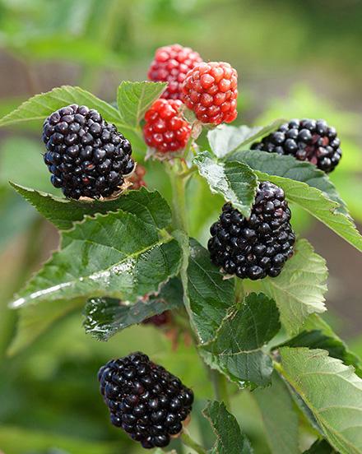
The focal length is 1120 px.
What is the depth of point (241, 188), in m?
0.264
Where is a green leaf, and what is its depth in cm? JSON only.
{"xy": [106, 262], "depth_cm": 26.5}
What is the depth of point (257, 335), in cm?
28.9
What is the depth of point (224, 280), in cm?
28.2
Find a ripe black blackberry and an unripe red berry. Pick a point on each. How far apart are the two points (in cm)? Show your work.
Ripe black blackberry: at (254, 236), depth ≈ 27.5 cm
Unripe red berry: at (211, 92), depth ≈ 27.9 cm
Gap across the image ≈ 3.7 cm
Depth gap = 27.9 - 27.5 = 0.4 cm
Straight-line distance = √(gap across the image² + depth gap²) = √(3.7² + 0.4²) = 3.7 cm
